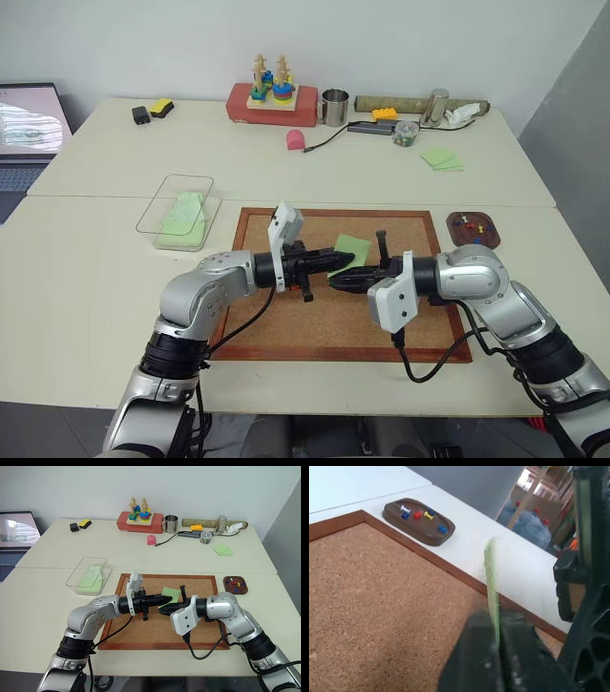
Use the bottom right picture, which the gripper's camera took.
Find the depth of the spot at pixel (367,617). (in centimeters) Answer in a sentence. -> In camera coordinates, the spot at pixel (367,617) has a depth of 18.8 centimeters.
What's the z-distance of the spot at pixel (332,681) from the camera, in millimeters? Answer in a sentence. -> The camera sees the spot at pixel (332,681) at a depth of 141 millimeters.
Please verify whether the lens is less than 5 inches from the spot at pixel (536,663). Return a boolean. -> True
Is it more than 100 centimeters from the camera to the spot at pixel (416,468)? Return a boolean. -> False
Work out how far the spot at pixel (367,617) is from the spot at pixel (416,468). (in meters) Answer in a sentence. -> The spot at pixel (367,617) and the spot at pixel (416,468) sit about 0.549 meters from each other.
